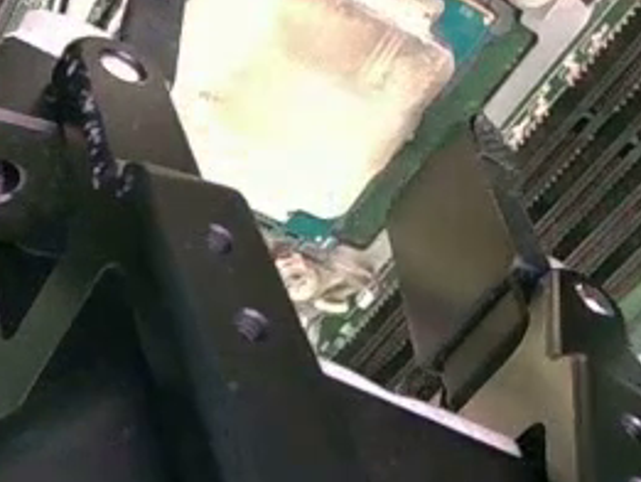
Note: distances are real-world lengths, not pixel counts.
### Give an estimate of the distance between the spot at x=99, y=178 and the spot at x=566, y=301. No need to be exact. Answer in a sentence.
The distance of the spot at x=99, y=178 from the spot at x=566, y=301 is about 0.06 metres.

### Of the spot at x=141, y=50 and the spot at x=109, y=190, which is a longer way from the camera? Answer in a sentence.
Between the spot at x=141, y=50 and the spot at x=109, y=190, the more distant from the lens is the spot at x=141, y=50.

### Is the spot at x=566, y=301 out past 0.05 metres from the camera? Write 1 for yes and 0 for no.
1

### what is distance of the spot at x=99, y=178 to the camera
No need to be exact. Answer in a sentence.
From where the picture was taken, the spot at x=99, y=178 is about 0.10 metres away.

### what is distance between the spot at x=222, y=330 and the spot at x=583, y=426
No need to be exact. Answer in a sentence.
The spot at x=222, y=330 and the spot at x=583, y=426 are 0.04 metres apart.

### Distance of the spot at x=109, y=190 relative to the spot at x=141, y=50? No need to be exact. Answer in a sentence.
The Euclidean distance from the spot at x=141, y=50 to the spot at x=109, y=190 measures 0.03 metres.

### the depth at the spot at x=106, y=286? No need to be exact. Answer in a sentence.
The camera is separated from the spot at x=106, y=286 by 0.09 metres.

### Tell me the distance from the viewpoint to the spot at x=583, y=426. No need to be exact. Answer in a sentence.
The spot at x=583, y=426 lies at roughly 0.09 metres from the camera.

